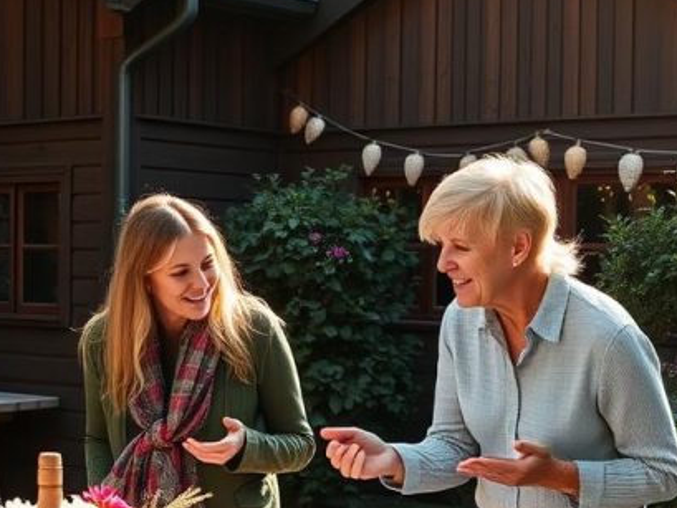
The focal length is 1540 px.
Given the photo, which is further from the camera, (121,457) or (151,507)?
(121,457)

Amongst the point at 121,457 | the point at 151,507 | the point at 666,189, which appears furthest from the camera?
the point at 666,189

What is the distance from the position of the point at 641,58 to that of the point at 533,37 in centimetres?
69

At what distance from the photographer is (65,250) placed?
9602 mm

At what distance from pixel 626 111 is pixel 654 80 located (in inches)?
9.2

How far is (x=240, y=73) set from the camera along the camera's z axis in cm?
1024

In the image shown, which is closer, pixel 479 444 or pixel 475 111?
pixel 479 444

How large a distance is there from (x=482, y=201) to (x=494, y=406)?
46cm

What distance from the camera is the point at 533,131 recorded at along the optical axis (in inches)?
378

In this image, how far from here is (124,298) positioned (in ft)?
12.4

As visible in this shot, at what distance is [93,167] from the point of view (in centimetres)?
951

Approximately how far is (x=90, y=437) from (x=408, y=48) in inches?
255

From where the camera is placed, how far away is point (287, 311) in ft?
29.8

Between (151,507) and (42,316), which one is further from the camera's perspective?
(42,316)

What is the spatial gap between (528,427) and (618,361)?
0.24m

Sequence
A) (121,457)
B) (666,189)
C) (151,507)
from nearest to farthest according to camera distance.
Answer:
(151,507) < (121,457) < (666,189)

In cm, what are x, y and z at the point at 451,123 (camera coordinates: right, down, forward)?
(69, -81, 986)

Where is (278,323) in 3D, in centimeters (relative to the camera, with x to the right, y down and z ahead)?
(-15, 17, 389)

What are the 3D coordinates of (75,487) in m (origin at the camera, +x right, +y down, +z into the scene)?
(-1.61, 1.43, 9.33)

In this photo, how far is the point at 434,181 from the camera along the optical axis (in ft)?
32.8

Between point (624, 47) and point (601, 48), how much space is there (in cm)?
14

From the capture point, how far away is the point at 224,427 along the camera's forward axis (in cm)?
375

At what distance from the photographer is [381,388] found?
9133 millimetres
